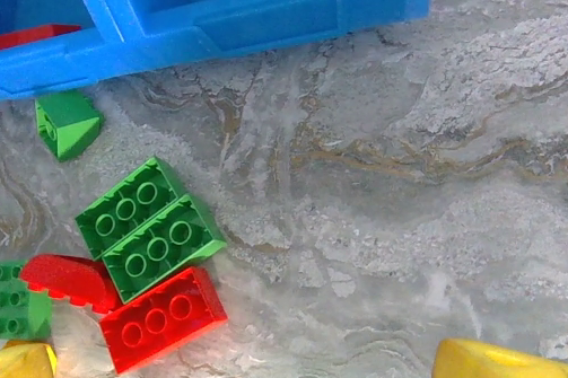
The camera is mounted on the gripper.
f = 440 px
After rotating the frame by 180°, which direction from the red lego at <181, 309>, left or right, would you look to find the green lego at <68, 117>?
right

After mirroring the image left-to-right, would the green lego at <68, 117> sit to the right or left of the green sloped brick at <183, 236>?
right

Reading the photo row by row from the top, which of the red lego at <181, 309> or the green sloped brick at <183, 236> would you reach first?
the green sloped brick

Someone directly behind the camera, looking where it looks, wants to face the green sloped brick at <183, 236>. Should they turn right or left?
left

